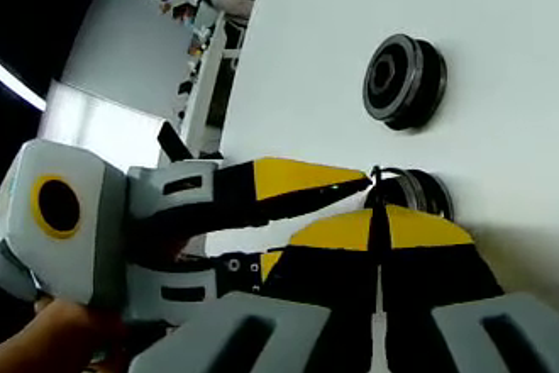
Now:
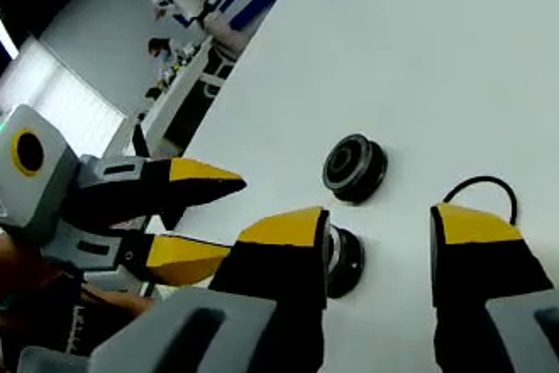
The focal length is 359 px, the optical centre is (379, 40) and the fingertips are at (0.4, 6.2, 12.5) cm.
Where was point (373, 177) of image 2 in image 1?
[432, 87]
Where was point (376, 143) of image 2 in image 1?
[425, 40]
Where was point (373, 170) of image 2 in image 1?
[429, 77]
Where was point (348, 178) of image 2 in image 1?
[398, 98]
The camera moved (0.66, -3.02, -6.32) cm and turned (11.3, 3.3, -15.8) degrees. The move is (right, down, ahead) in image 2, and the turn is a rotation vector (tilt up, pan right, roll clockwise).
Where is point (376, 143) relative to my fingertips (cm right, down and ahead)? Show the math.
In image 1: (425, 40)
Lens distortion: too large to triangulate
Estimated depth ≈ 22.5 cm
Right of the camera = (x - centre x) × depth / focal length = (376 - 379) × 22.5 / 359 = -0.2 cm
Down from the camera = (y - centre y) × depth / focal length = (143 - 40) × 22.5 / 359 = 6.5 cm
From the fingertips = (right, down, depth) - fingertips = (-0.2, 6.5, 22.5) - (0.4, 6.2, 12.5) = (-0.6, 0.3, 10.0) cm
Between the fingers? no
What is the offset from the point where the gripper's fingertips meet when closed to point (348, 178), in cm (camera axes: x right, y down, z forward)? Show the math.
In image 1: (398, 98)
Lens distortion: small
With the camera's turn undone = (398, 98) rotated by (-11.3, -3.3, 15.8) degrees = (350, 173)
Shift in y = 173 - 178 = -5 px, too small to triangulate
Estimated depth ≈ 20.5 cm
Right of the camera ≈ -1.9 cm
Down from the camera ≈ 8.3 cm
From the fingertips = (right, down, depth) - fingertips = (-1.9, 8.3, 20.5) - (0.4, 6.2, 12.5) = (-2.3, 2.1, 8.0) cm
Between the fingers? no
